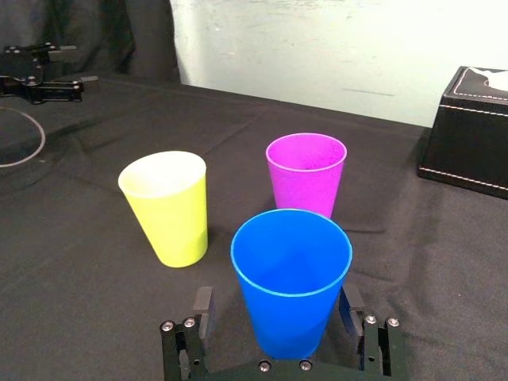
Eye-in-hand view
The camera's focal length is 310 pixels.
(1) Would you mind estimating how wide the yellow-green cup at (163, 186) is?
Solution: 0.055 m
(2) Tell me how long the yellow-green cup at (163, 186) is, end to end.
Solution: 0.093 m
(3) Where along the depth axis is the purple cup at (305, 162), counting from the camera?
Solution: 0.290 m
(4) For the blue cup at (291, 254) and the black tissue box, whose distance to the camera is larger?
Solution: the black tissue box
